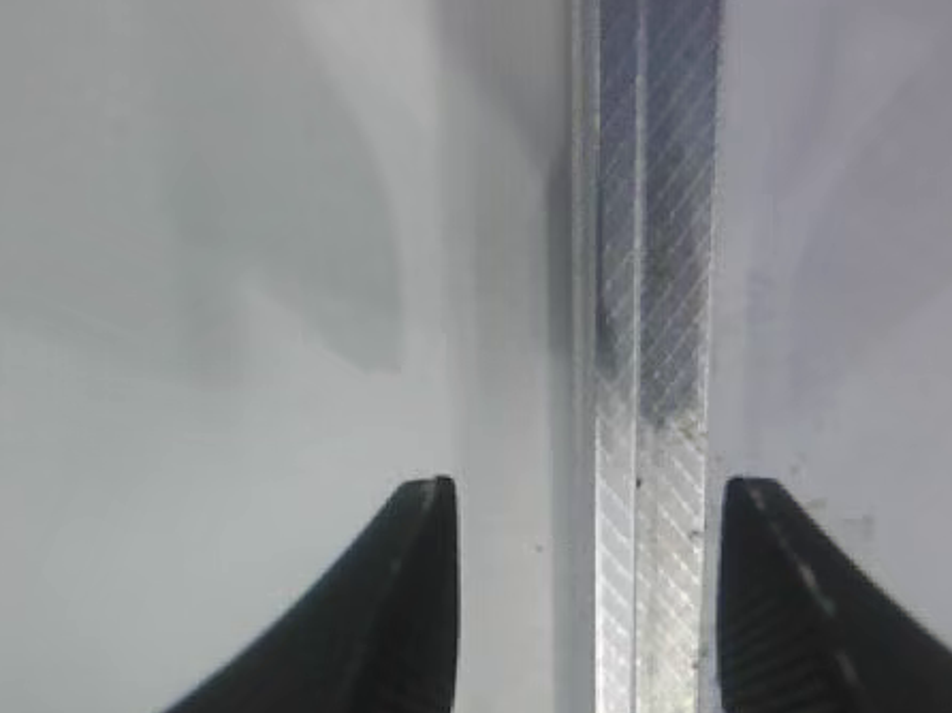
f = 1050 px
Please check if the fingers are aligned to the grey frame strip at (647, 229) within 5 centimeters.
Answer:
yes
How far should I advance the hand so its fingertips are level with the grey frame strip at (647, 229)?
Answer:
I'd say 0.041 meters.
